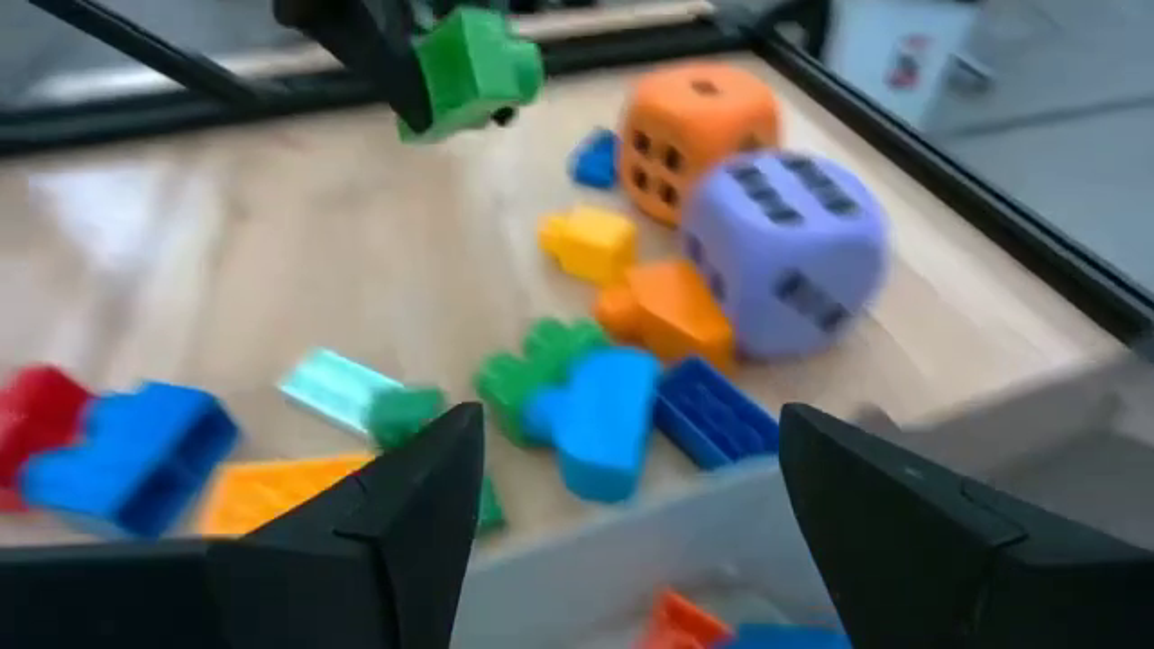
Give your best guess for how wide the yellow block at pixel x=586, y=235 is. 42 mm
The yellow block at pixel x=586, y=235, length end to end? 60 mm
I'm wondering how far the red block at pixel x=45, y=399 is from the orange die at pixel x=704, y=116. 370 mm
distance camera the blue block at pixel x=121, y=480 236 mm
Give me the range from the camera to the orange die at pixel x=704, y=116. 339 mm
